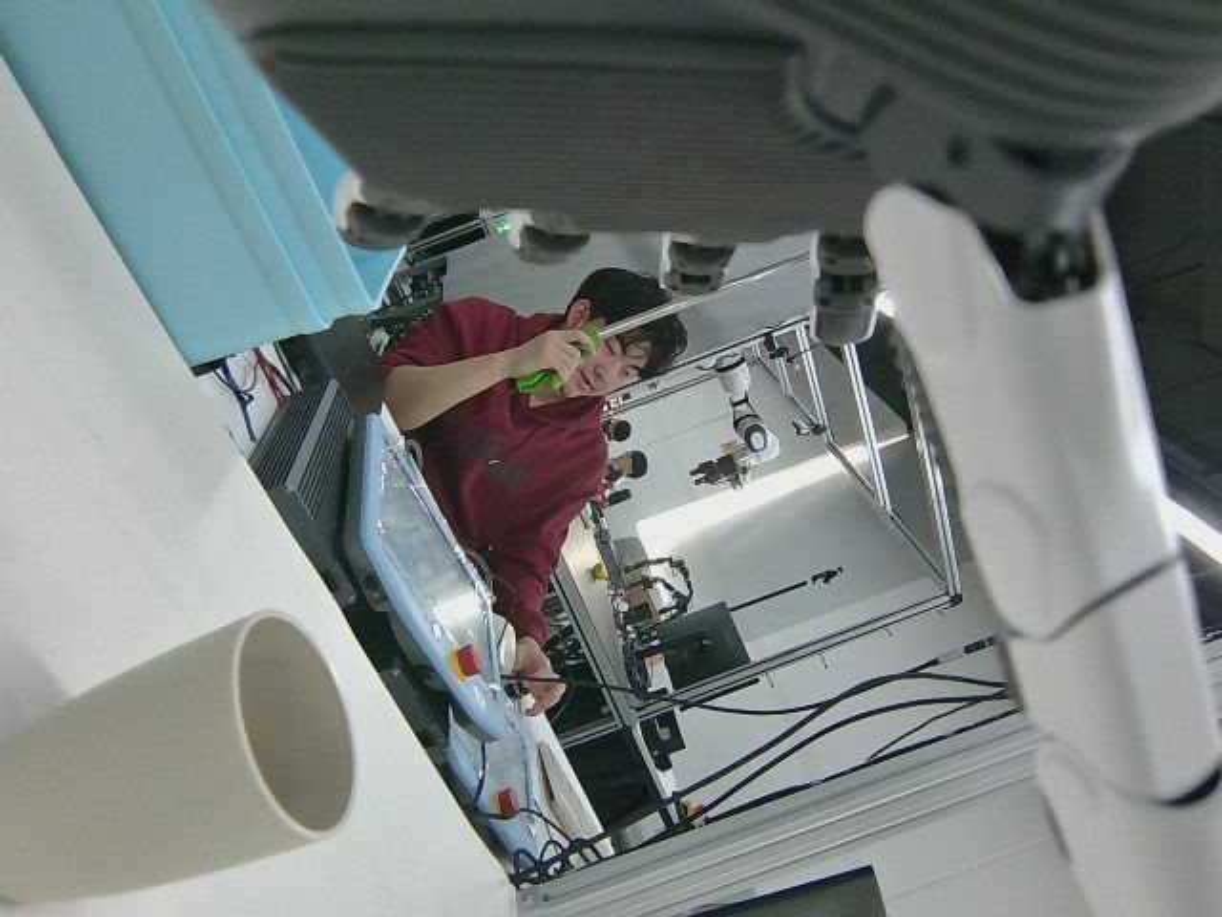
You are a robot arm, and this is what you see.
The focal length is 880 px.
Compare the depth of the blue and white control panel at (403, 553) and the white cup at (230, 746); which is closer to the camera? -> white cup
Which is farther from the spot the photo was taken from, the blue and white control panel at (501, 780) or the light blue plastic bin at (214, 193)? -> blue and white control panel
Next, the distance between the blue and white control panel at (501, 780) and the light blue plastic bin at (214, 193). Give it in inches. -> 30.2
